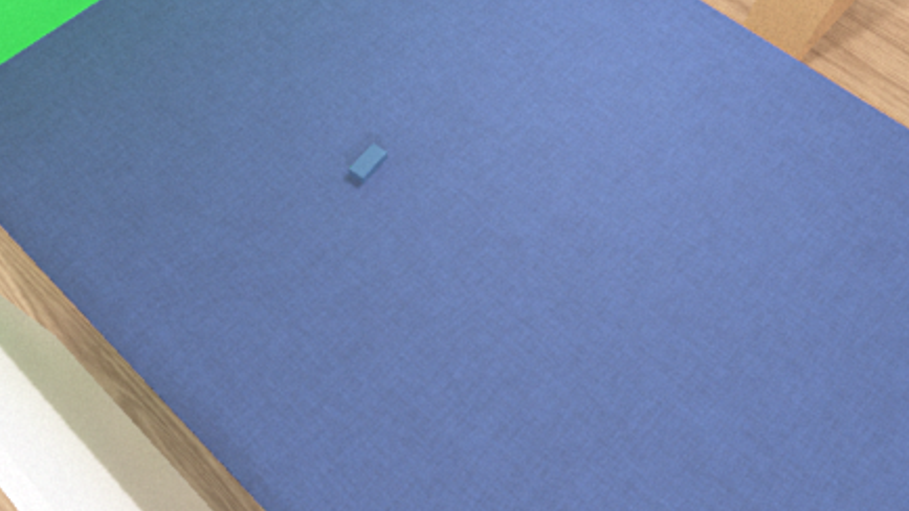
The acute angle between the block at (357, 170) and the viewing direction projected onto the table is 33 deg.
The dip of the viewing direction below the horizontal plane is 64 deg.
